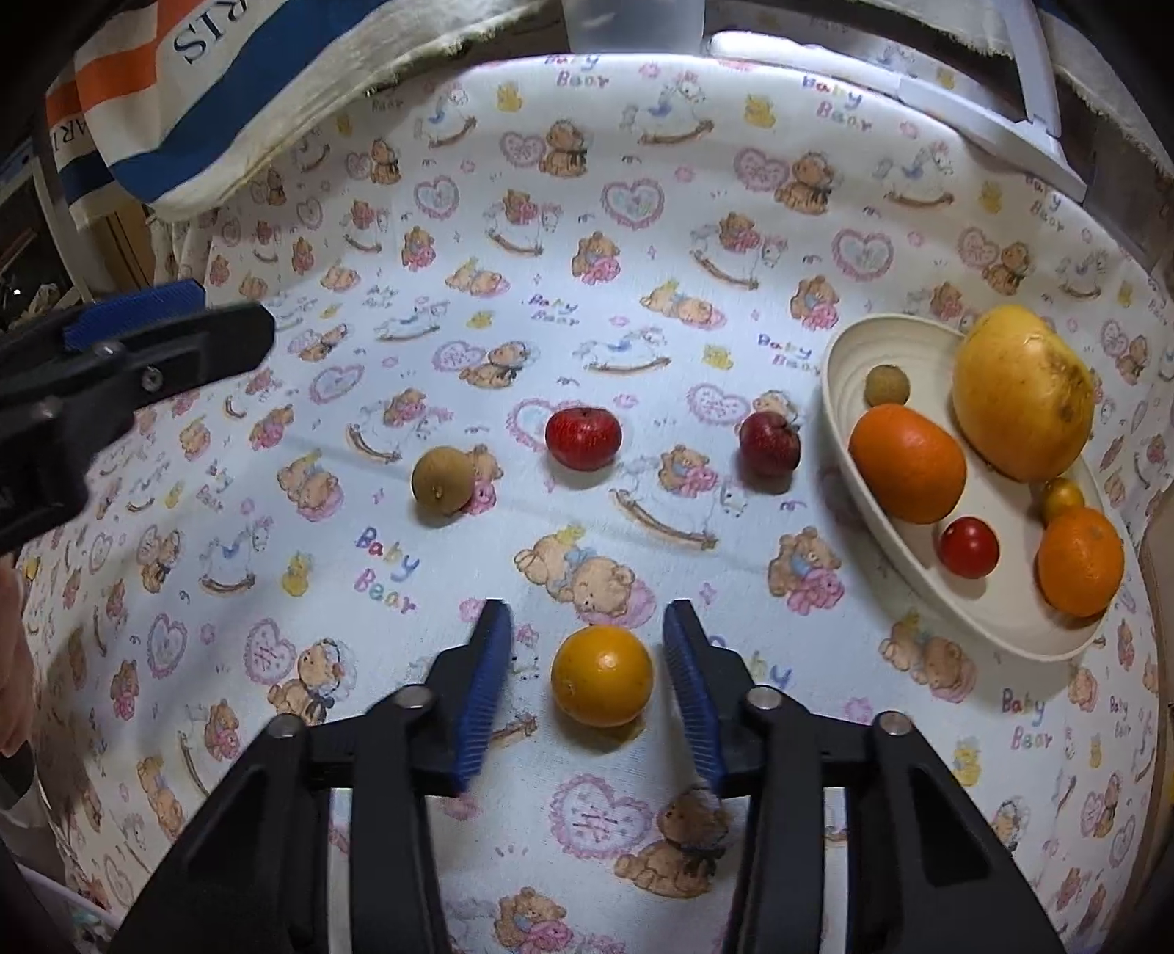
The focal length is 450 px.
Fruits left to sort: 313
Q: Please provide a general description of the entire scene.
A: A dark gripper with blue pads is positioned around a small round fruit on a cloth printed with cartoon designs. Other small fruits lie on the cloth, and a pale plate holding assorted fruits stands to the right. A striped cloth with lettering hangs in the background.
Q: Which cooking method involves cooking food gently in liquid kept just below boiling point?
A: Simmering
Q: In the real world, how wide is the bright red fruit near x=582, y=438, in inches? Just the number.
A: 1.1
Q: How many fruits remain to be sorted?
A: 313 fruits
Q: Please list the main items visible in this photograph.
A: The photograph shows several fruits, a pale plate, a patterned cloth, a striped cloth and dark gripper parts.
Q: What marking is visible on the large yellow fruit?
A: Brown blemishes
